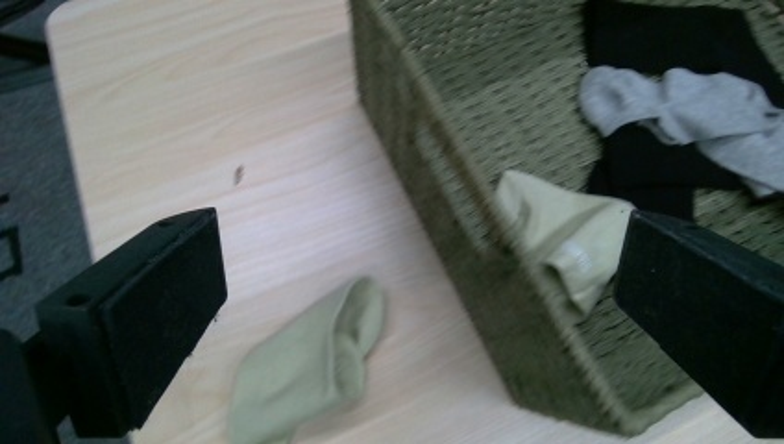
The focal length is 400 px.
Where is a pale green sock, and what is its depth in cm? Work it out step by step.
Position in the image: (309, 365)
Edge pixels: (226, 424), (384, 318)
Apparent size = √((384 - 226)² + (424 - 318)²) = 190 px
True size ≈ 11.6 cm
Distance = focal length · true size / apparent size = 400 · 11.6 / 190 = 24.4 cm
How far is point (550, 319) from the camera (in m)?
0.163
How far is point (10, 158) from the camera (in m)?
0.973
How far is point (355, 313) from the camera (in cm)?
26.6
